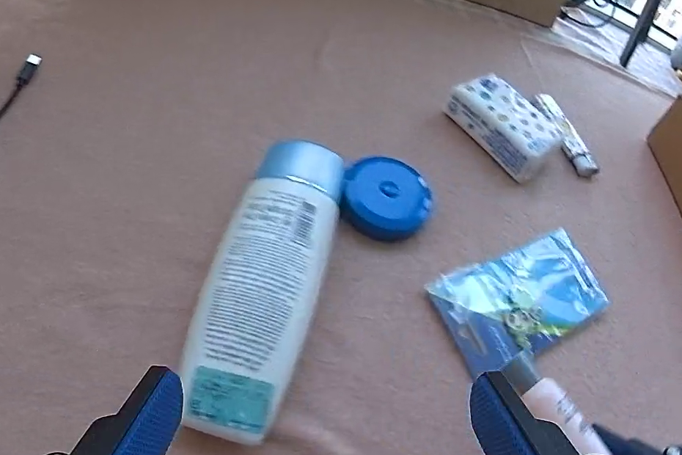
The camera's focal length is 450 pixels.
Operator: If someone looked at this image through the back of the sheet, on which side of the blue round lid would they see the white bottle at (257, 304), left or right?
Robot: right
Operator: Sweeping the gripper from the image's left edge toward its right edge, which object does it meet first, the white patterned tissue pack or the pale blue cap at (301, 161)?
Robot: the pale blue cap
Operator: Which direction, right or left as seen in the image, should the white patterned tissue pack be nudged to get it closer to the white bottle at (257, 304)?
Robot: left
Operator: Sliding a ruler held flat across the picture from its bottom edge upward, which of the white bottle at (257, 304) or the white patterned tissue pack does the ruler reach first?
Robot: the white bottle
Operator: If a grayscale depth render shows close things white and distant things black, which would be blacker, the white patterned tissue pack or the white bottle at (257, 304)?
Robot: the white patterned tissue pack
